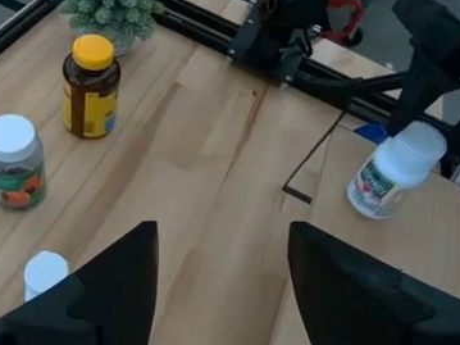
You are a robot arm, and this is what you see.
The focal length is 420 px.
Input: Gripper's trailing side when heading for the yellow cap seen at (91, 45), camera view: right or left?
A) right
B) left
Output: A
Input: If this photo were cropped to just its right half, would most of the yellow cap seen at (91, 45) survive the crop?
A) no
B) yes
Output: A
